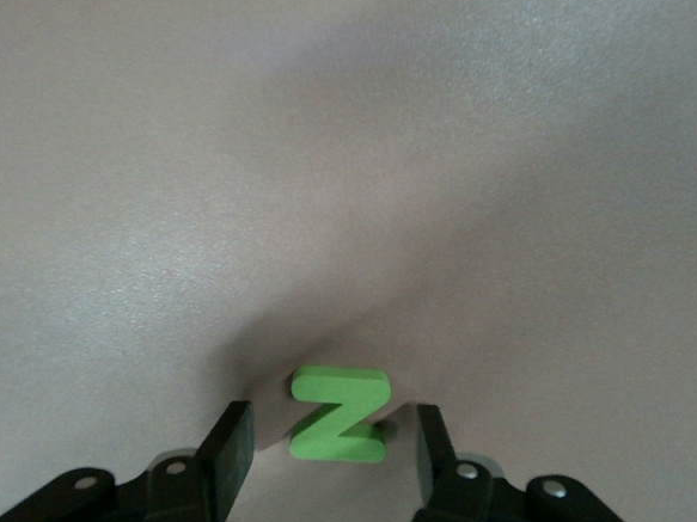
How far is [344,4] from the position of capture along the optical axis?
137 millimetres

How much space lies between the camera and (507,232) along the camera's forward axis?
0.485ft

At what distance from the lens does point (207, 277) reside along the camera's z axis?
152mm

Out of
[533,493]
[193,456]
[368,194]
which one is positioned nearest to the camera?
[533,493]

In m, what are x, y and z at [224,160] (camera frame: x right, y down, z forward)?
(-0.039, -0.031, 0.145)

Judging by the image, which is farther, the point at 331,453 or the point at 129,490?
the point at 331,453

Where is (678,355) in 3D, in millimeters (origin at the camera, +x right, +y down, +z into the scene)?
(113, 32, 154)

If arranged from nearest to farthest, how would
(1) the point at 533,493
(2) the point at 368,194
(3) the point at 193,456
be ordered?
(1) the point at 533,493
(3) the point at 193,456
(2) the point at 368,194

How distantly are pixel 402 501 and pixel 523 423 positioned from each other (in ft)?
0.169

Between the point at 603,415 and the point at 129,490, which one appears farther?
the point at 603,415

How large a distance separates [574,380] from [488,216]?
6.5 cm

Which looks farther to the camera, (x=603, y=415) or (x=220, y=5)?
(x=603, y=415)

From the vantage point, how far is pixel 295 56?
0.140 meters

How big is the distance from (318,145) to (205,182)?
0.037 m

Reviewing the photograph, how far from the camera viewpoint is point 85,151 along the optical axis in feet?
0.477

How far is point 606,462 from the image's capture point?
16.1 cm

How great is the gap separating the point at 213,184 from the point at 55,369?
3.29 inches

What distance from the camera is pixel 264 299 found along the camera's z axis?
0.501ft

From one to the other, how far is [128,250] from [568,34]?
0.153m

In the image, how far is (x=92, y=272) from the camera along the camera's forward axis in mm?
152

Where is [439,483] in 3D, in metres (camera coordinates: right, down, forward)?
(0.022, 0.054, 0.110)

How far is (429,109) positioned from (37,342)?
0.149 metres

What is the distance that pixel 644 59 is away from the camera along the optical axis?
0.454 ft
